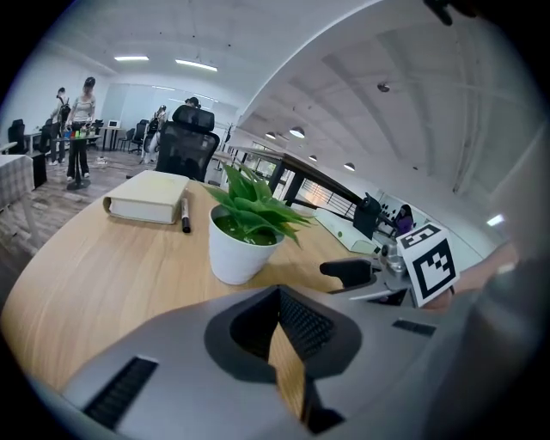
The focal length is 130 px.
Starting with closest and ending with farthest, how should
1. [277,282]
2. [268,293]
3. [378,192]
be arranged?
[268,293] < [277,282] < [378,192]

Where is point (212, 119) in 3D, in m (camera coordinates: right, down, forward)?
(-0.499, -0.824, 0.831)

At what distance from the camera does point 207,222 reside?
28.9 centimetres

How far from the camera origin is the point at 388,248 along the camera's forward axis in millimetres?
152

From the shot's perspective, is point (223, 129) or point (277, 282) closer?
point (277, 282)

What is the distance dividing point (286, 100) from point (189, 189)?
5200mm

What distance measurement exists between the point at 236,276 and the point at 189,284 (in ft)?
0.223

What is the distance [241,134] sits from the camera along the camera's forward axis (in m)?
5.666

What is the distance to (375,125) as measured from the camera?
2911 mm

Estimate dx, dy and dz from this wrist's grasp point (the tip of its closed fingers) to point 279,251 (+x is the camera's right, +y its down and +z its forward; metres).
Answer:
(0.005, 0.022, 0.199)

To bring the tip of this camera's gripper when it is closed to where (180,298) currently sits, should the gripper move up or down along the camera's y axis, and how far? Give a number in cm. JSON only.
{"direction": "down", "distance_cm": 4.5}

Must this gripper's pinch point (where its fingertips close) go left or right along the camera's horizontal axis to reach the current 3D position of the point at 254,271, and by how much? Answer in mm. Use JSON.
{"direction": "left", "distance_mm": 36}

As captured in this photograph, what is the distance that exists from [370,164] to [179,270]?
6890 millimetres

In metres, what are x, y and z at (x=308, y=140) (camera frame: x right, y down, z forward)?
(1.754, -4.083, 5.861)

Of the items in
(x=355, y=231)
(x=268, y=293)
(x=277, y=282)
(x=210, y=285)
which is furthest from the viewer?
(x=355, y=231)

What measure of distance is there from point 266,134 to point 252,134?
2.750ft

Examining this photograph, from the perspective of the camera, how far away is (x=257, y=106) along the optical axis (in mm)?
2572

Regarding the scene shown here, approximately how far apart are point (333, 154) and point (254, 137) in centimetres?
414.5

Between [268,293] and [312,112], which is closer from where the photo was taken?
[268,293]

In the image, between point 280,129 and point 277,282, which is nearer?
point 277,282

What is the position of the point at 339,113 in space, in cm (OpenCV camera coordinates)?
(211.4, -348.5, 320.4)

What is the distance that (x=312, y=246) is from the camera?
0.403m

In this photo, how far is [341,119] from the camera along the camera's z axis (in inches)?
135.88

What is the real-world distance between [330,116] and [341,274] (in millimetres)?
5335

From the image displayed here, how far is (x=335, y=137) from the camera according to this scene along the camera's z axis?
15.471 feet

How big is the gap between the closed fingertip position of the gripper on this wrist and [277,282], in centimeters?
12.6

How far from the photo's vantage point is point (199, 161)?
975 mm
